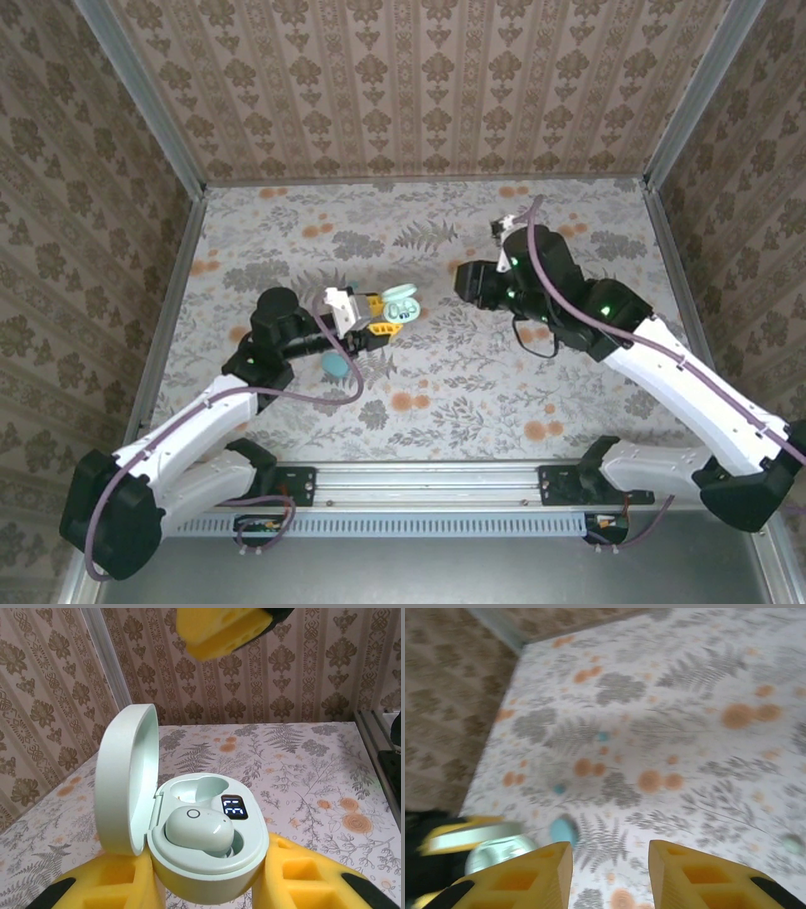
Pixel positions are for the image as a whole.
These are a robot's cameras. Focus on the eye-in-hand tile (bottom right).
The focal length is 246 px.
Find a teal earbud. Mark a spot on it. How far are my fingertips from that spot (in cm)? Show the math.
Where the fingertips would meet: at (610, 851), depth ≈ 9.3 cm
Teal earbud: at (563, 831), depth ≈ 43.6 cm
Forward = object depth − fingertip depth = 43.6 − 9.3 = 34.3 cm
Right of the fingertips ≈ -7.9 cm
Down from the fingertips ≈ 9.4 cm
Total distance = √(forward² + right² + down²) = √(34.3² + (-7.9)² + 9.4²) = 36.4 cm
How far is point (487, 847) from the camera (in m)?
0.17
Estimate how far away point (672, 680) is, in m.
0.47
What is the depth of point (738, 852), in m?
0.32
